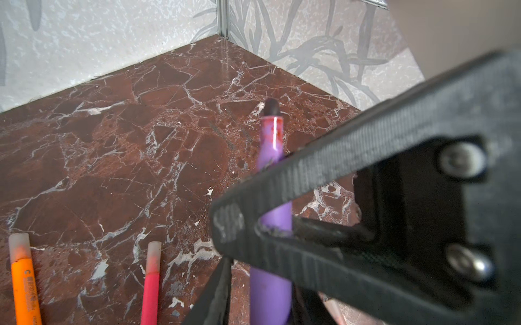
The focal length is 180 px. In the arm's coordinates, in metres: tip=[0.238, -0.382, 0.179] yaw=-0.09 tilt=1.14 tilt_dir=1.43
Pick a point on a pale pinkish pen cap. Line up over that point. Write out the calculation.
Pale pinkish pen cap: pixel (154, 245)
Where the gripper would land: (243, 297)
Error right in the image: about -0.118 m
Error up in the image: about 0.051 m
Image right, in the arm's axes = (cos(yaw), sin(yaw)) = (cos(-0.09), sin(-0.09)) = (0.996, -0.090)
Image up, in the arm's axes = (-sin(yaw), cos(yaw)) = (0.090, 0.996)
Move = error right * image right + error up * image up = -0.118 * (0.996, -0.090) + 0.051 * (0.090, 0.996) = (-0.113, 0.061) m
Goal = tip + move = (0.238, -0.382) + (-0.113, 0.061) = (0.125, -0.321) m
Length of the move = sqrt((-0.113)^2 + 0.061^2) = 0.128 m
Lined up to begin with (within 0.02 m)? 0.128 >= 0.02, so no
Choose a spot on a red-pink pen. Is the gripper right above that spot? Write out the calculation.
Red-pink pen: pixel (151, 295)
Where the gripper would land: (243, 297)
Error right in the image: about -0.105 m
Error up in the image: about 0.001 m
Image right, in the arm's axes = (cos(yaw), sin(yaw)) = (cos(-0.09), sin(-0.09)) = (0.996, -0.090)
Image up, in the arm's axes = (-sin(yaw), cos(yaw)) = (0.090, 0.996)
Move = error right * image right + error up * image up = -0.105 * (0.996, -0.090) + 0.001 * (0.090, 0.996) = (-0.104, 0.010) m
Goal = tip + move = (0.238, -0.382) + (-0.104, 0.010) = (0.134, -0.372) m
Length of the move = sqrt((-0.104)^2 + 0.010^2) = 0.104 m
Lined up (within 0.02 m)? 0.104 >= 0.02, so no
